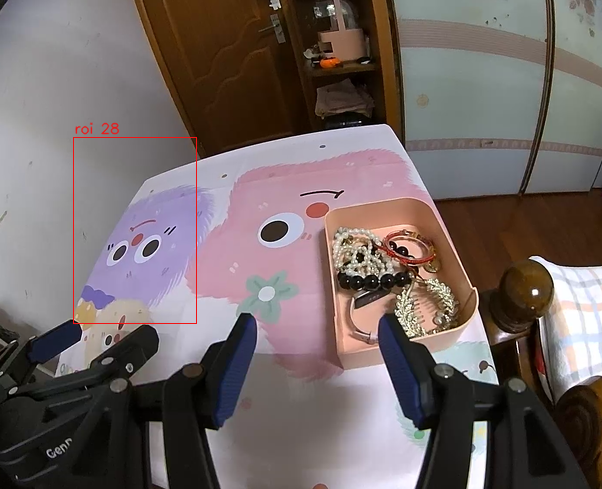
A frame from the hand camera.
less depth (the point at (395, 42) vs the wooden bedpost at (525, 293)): The wooden bedpost at (525, 293).
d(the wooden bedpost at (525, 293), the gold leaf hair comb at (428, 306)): 23.7cm.
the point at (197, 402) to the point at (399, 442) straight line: 19.9cm.
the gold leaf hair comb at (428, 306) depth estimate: 24.7cm.
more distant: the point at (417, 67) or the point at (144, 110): The point at (144, 110).
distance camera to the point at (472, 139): 94.9cm.
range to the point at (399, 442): 17.0cm.
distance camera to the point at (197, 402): 6.5cm.
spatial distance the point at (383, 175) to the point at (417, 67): 71.0cm.
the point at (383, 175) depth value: 41.5cm.
